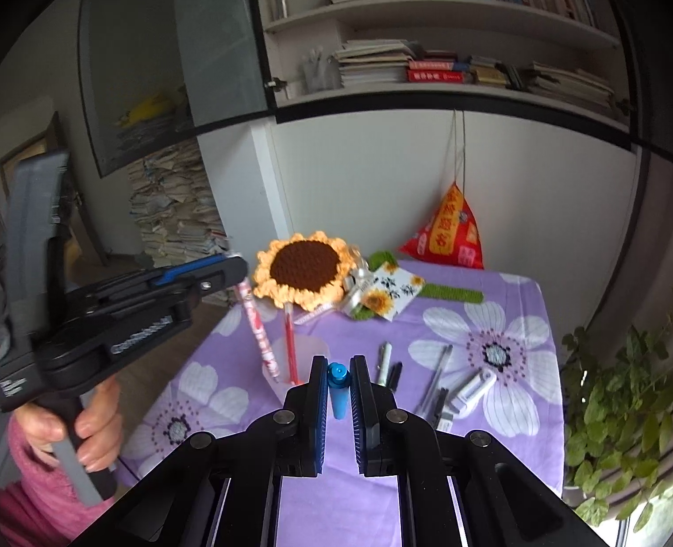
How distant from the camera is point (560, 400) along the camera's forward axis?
24.9cm

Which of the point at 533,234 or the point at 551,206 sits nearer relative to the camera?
the point at 551,206

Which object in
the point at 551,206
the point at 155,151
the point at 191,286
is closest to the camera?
the point at 191,286

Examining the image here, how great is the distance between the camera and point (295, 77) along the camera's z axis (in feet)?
2.17

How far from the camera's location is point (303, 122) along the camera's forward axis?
0.67 m

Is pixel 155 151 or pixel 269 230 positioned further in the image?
pixel 269 230

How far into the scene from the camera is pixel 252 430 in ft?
0.22

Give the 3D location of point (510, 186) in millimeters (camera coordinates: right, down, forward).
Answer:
(434, -226, 558)

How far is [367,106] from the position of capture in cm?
59.9

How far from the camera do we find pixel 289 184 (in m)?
0.80

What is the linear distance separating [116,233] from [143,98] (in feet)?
6.50

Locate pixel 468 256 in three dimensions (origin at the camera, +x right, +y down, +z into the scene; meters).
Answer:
(0.281, -0.040, 0.535)

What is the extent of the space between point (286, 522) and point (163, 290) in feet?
0.89

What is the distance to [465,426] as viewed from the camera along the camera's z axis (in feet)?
0.87

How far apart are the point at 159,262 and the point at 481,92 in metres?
1.78

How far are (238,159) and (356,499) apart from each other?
0.84m

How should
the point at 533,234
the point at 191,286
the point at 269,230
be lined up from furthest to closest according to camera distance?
the point at 269,230 → the point at 533,234 → the point at 191,286

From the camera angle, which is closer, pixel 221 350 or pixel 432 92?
pixel 221 350

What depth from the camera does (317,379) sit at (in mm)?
98

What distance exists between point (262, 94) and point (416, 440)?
838 millimetres

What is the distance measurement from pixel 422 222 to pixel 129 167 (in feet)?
4.81

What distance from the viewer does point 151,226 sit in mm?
1282

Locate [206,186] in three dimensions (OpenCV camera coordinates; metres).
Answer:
(-0.504, -0.347, 0.945)
